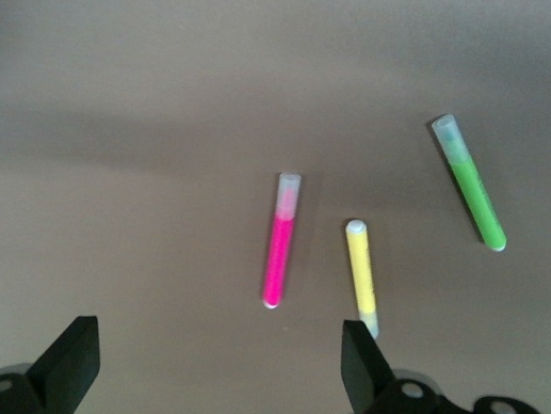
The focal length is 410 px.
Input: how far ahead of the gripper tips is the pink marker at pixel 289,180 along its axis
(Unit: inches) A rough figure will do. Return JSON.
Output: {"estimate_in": 6}
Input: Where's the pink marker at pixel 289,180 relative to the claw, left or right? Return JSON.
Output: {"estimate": "right"}
